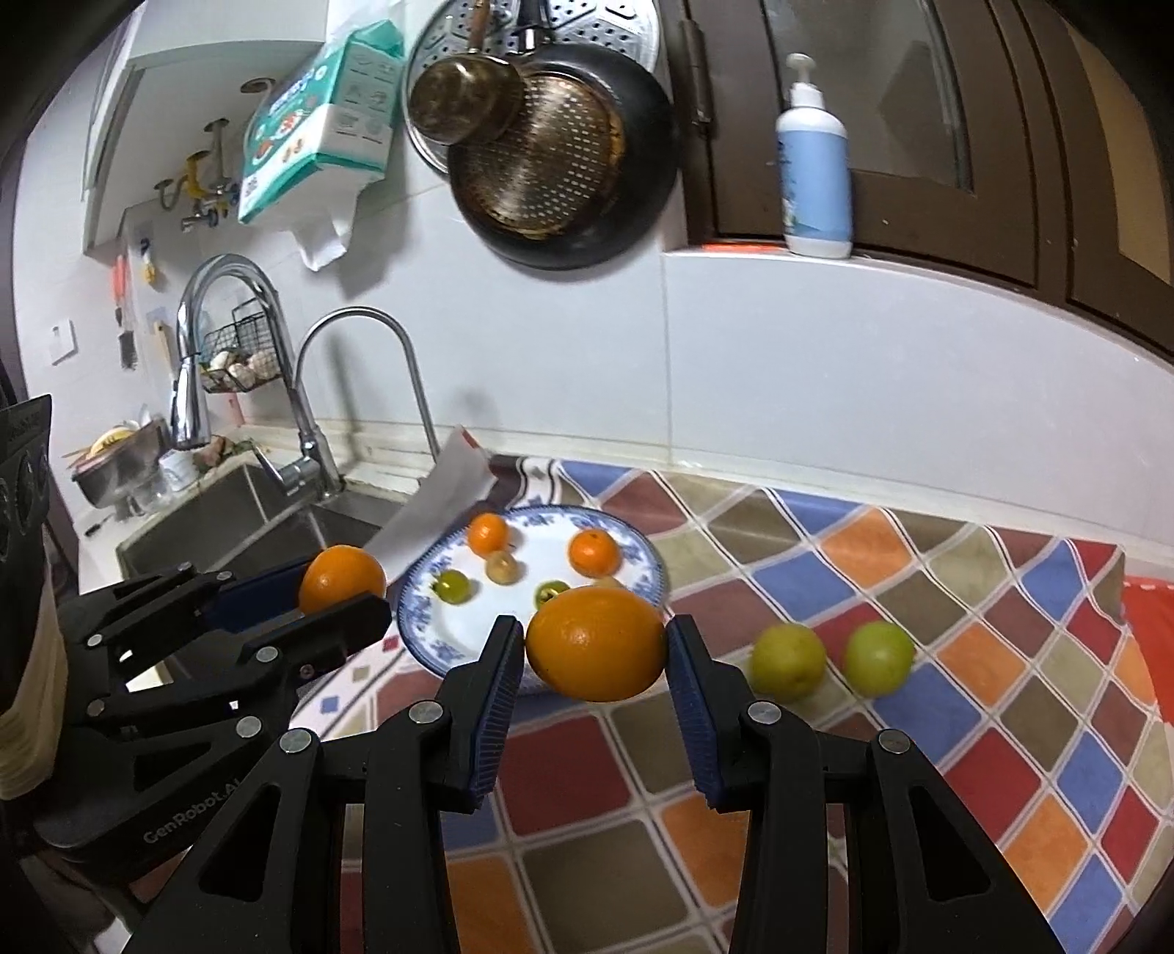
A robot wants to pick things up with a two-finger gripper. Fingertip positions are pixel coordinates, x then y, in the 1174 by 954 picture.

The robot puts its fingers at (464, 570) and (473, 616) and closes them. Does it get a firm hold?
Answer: Yes

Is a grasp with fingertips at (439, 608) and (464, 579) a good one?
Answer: Yes

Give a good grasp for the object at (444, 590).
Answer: [[433, 611], [479, 581]]

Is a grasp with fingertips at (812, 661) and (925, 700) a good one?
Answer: No

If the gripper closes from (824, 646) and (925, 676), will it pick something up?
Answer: Yes

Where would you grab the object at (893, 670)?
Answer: [[817, 646], [925, 699]]

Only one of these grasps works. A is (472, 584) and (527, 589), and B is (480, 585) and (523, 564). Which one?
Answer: B

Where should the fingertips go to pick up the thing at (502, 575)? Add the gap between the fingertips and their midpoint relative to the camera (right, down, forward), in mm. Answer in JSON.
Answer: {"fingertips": [[478, 576], [531, 577]], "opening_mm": 48, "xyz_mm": [-76, 61, 376]}

